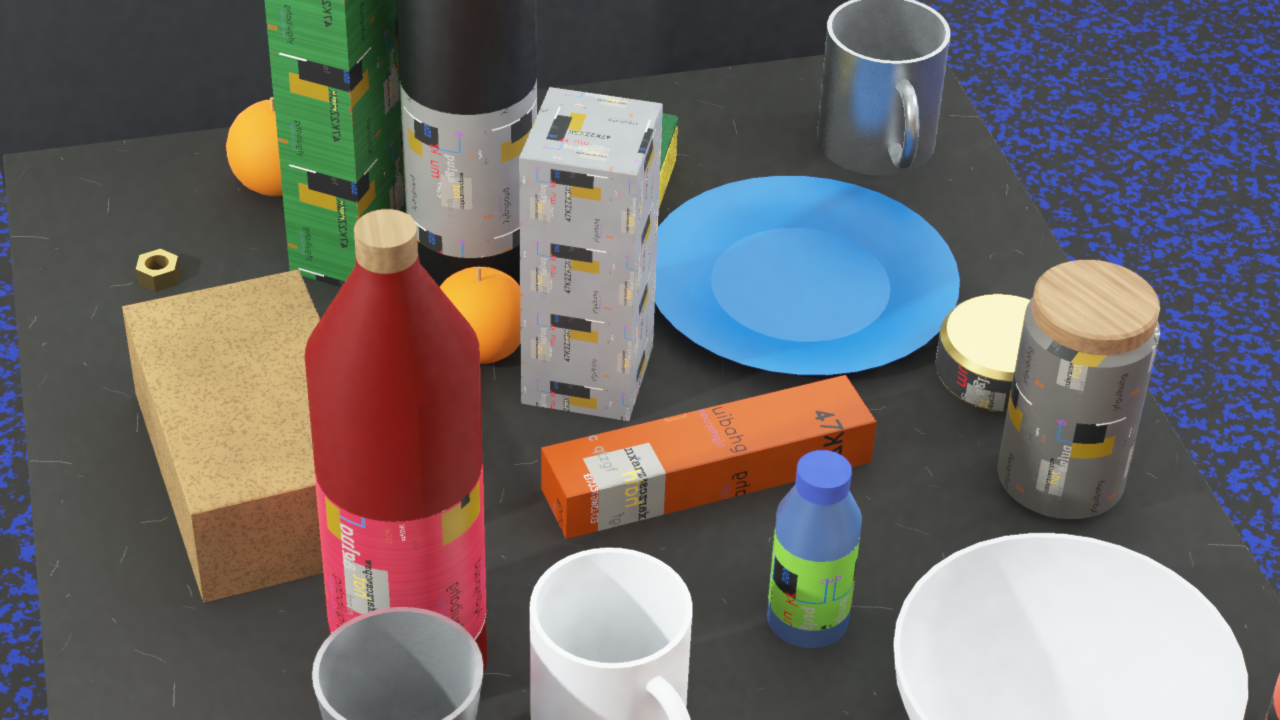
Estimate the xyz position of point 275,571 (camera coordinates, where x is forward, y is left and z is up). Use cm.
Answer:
(135.5, 21.3, -12.3)

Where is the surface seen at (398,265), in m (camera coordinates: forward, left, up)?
(1.116, 0.116, 0.045)

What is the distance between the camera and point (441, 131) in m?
1.47

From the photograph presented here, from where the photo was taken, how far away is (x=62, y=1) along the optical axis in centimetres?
172.9

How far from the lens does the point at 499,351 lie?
148.9 centimetres

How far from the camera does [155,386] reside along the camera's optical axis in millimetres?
1380

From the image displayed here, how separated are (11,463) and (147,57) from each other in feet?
3.01

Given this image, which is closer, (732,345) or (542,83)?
(732,345)

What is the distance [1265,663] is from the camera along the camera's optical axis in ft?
4.39

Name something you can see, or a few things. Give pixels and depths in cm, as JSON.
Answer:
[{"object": "mug", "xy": [882, 95], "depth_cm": 163.5}, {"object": "nut", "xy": [157, 270], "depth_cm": 155.7}]

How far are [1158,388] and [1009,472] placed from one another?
4.421 ft

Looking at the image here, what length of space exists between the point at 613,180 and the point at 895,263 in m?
0.31

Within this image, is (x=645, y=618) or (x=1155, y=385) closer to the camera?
(x=645, y=618)

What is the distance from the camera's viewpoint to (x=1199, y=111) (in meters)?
3.14

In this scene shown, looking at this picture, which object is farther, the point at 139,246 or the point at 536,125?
the point at 139,246

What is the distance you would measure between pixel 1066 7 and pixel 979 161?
1.71m

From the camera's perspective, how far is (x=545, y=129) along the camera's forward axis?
1.38 metres

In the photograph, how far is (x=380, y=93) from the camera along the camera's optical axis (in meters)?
1.50
